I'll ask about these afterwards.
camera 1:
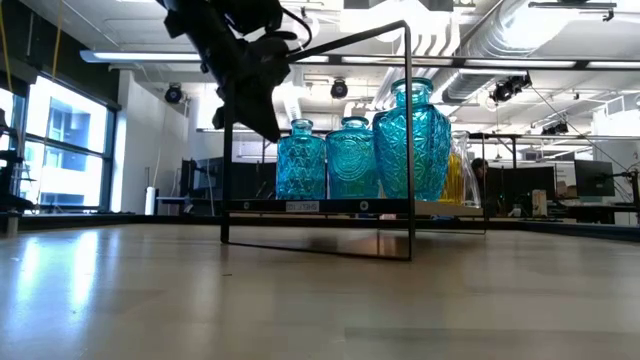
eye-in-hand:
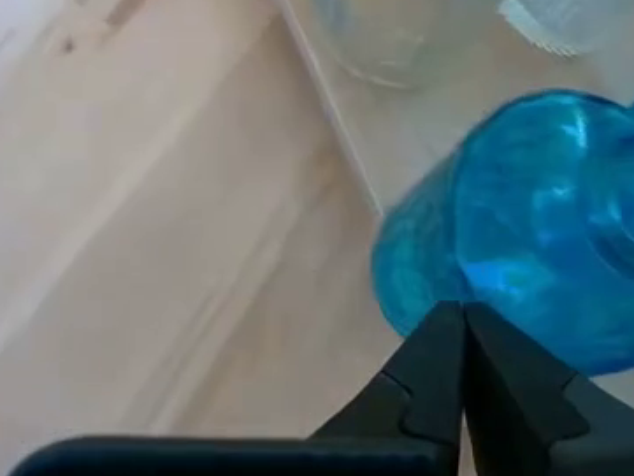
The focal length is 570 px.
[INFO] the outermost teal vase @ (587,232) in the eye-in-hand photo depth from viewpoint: 101 millimeters
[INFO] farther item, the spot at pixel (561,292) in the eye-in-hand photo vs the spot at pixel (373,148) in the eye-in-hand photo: The spot at pixel (373,148) in the eye-in-hand photo
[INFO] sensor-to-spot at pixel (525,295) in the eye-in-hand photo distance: 105 millimeters
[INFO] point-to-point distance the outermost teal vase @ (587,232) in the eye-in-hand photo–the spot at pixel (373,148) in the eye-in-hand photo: 107 millimeters
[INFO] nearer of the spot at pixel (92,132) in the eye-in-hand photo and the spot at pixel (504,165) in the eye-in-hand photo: The spot at pixel (504,165) in the eye-in-hand photo
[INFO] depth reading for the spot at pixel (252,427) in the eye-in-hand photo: 223 millimeters
